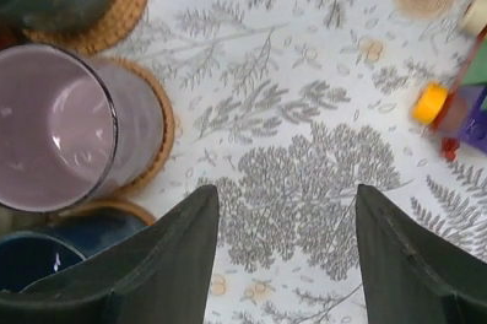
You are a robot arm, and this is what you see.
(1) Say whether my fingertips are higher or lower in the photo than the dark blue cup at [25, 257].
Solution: In the photo, the fingertips appear higher than the dark blue cup at [25, 257].
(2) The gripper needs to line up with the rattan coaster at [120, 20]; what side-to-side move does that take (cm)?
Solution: I need to move sideways to line up with the rattan coaster at [120, 20], and the move is 12cm to the left.
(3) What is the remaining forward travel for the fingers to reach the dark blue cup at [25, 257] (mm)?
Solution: To be level with the dark blue cup at [25, 257], the gripper must still advance 42mm.
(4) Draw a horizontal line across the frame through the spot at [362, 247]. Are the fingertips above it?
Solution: Yes.
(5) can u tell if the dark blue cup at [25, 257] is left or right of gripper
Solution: With respect to the fingers, the dark blue cup at [25, 257] is located on the left.
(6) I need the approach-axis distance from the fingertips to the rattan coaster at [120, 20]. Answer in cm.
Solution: Along the tool axis, the rattan coaster at [120, 20] sits beyond the tool tip by 19cm.
